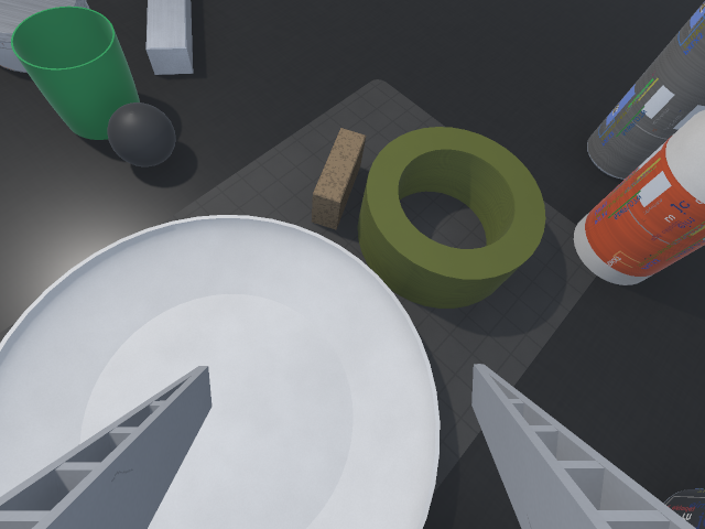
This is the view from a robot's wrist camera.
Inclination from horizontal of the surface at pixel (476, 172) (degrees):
90
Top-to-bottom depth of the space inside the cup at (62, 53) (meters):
0.062
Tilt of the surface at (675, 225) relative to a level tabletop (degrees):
90
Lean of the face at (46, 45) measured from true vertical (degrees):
1
